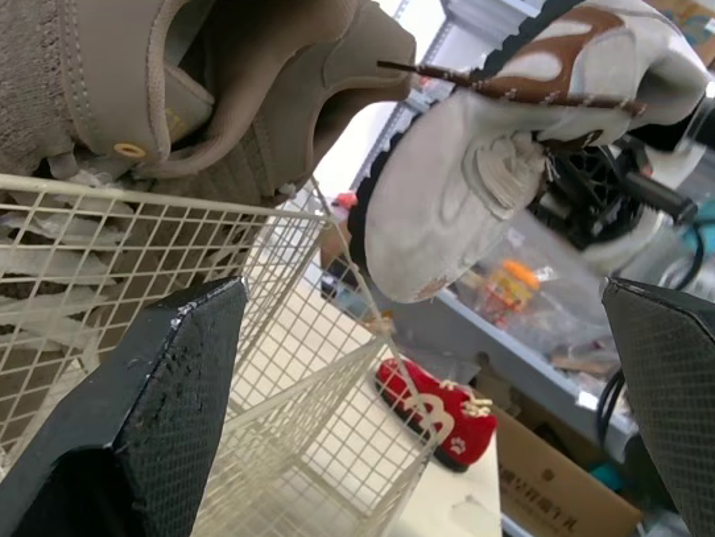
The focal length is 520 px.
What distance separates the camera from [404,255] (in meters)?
0.233

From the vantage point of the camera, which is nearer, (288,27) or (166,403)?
(166,403)

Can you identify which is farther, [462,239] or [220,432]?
[462,239]

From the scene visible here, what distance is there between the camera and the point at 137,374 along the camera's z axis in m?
0.064

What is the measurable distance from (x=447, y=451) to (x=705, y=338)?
53.4cm

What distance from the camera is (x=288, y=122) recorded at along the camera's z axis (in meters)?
0.240

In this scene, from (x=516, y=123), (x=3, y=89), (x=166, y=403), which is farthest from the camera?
(x=516, y=123)

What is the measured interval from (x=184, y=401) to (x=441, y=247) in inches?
6.69

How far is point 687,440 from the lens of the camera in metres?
0.073

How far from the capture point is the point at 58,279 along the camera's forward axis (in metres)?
0.178

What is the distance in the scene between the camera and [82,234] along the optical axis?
0.179 metres

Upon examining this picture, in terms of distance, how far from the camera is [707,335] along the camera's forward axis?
6.9 cm

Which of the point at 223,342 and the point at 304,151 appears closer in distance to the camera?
the point at 223,342

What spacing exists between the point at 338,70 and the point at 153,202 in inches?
4.14

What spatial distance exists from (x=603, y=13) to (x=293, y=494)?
359 mm

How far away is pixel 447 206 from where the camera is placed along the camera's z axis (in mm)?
222

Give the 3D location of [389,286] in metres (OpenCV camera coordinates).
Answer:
(0.015, 0.009, 0.244)

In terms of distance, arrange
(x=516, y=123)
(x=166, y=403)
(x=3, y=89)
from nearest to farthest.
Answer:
(x=166, y=403)
(x=3, y=89)
(x=516, y=123)

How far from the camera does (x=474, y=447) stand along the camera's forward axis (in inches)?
22.39

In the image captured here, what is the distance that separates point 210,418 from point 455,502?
1.631 ft

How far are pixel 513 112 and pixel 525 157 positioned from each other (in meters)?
0.026

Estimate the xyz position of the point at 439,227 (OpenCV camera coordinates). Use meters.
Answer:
(0.036, -0.018, 0.226)

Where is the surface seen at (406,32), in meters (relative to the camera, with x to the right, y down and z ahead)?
(0.023, -0.109, 0.237)
